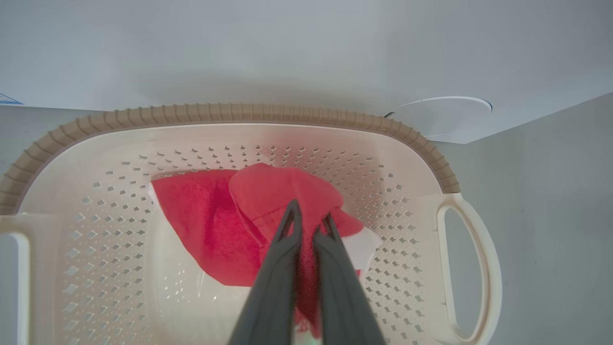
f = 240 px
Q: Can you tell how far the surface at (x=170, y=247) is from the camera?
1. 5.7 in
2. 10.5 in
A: 2.
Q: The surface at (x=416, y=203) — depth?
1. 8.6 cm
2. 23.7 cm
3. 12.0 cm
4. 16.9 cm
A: 4.
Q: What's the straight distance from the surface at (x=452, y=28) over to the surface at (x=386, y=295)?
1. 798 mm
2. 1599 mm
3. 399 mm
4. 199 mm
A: 4.
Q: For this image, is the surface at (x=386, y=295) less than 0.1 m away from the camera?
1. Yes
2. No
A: 2.
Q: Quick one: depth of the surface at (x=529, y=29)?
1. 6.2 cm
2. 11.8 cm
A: 2.
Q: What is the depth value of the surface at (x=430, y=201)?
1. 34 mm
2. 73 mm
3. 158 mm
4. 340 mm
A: 3.
